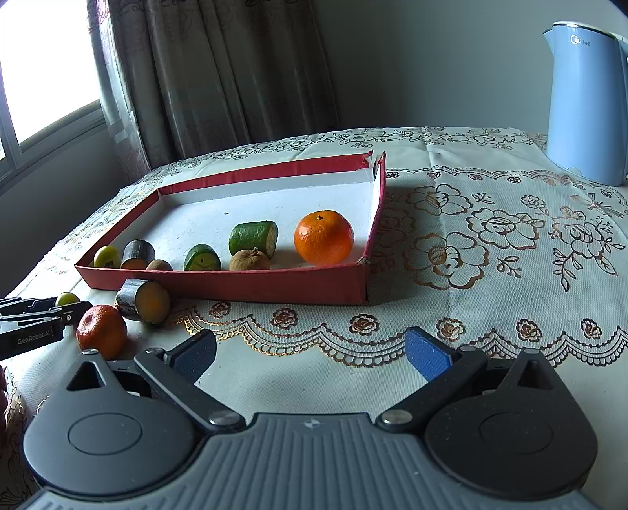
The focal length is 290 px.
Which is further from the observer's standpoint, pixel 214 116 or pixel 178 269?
pixel 214 116

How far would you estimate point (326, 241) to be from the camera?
20.4 cm

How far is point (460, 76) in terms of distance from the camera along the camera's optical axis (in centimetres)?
77.9

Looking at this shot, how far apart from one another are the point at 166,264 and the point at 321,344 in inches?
6.20

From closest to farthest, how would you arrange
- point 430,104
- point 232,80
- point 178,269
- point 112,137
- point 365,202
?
point 178,269, point 365,202, point 112,137, point 232,80, point 430,104

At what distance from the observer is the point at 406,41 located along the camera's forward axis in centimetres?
82.5

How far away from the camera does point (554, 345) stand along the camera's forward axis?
12.4 cm

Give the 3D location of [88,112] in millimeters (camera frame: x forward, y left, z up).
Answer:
(666, 731, 490)

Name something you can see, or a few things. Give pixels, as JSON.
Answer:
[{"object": "lace-patterned tablecloth", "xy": [491, 251]}, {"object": "blue kettle", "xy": [585, 106]}]

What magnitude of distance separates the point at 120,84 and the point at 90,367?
2.895 feet

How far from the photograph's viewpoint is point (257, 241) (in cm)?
22.6

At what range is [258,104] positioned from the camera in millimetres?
913

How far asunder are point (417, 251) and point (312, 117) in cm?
115.3

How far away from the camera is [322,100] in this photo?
46.53 inches

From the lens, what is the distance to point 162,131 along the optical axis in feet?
2.37

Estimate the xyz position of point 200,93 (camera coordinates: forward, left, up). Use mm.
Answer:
(761, 342, 521)

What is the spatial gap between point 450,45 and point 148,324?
3.728 feet

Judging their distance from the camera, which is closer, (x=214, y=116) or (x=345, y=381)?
(x=345, y=381)
